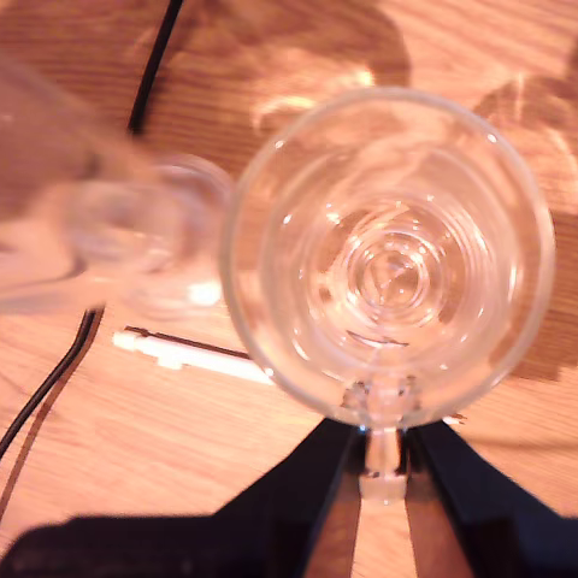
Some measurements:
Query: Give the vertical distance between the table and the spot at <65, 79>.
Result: 0 mm
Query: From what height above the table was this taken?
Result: 218 mm
